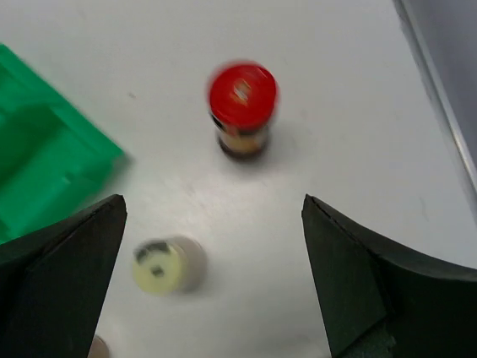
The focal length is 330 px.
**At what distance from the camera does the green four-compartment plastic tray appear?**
44 cm.

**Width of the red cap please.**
6 cm.

